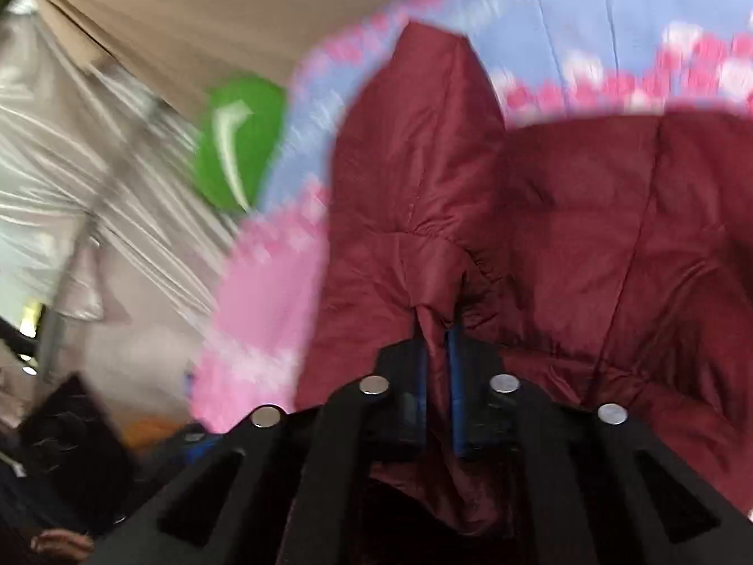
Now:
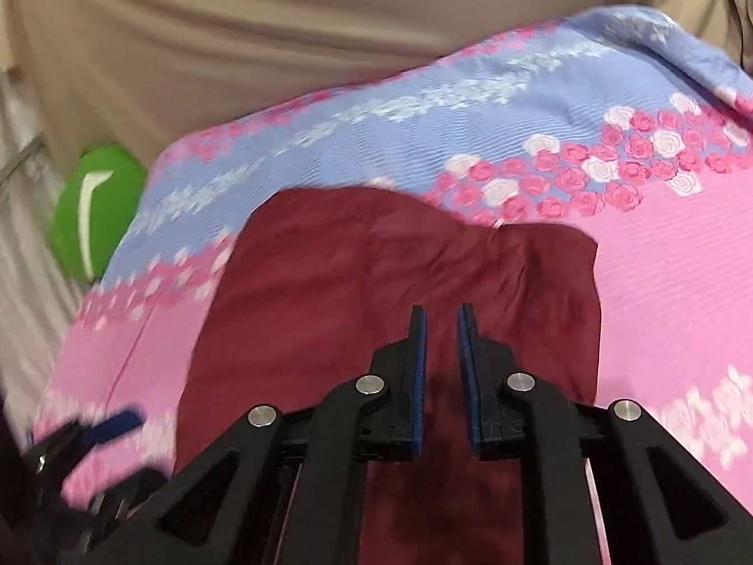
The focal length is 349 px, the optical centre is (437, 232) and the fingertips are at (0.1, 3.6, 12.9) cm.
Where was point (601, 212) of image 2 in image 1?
out of view
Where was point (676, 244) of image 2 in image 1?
out of view
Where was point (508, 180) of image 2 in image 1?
[744, 64]
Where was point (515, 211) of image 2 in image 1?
out of view
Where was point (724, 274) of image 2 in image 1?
out of view
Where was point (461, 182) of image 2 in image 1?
[689, 65]
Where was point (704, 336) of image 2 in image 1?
out of view
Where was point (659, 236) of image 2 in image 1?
out of view
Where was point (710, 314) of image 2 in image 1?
out of view
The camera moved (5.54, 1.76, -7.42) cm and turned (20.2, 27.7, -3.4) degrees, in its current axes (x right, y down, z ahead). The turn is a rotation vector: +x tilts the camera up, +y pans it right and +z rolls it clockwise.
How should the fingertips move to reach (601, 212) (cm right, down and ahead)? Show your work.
Match in image 1: out of view, so can't triangulate
Depth ≈ 29.1 cm
Right of the camera ≈ 14.9 cm
Down from the camera ≈ -1.9 cm
Offset = (right, down, depth) - fingertips = (14.9, -1.9, 29.1) - (0.1, 3.6, 12.9) = (14.8, -5.5, 16.2) cm
Would closing now pinch that exact spot? no
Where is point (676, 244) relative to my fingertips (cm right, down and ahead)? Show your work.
Match in image 1: out of view, so can't triangulate
Depth ≈ 24.2 cm
Right of the camera ≈ 20.1 cm
Down from the camera ≈ 1.0 cm
Offset = (right, down, depth) - fingertips = (20.1, 1.0, 24.2) - (0.1, 3.6, 12.9) = (20.0, -2.6, 11.3) cm
Would closing now pinch that exact spot? no
